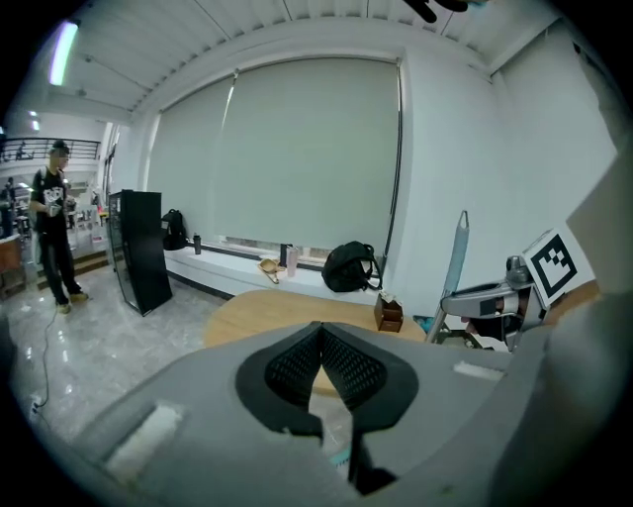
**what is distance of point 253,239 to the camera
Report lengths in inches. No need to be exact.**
53 in

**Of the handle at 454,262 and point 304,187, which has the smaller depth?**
the handle at 454,262

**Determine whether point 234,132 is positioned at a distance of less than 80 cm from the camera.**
no

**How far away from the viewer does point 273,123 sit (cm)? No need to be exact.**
106 cm

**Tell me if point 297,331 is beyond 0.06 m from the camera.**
yes

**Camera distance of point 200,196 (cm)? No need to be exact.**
135 cm

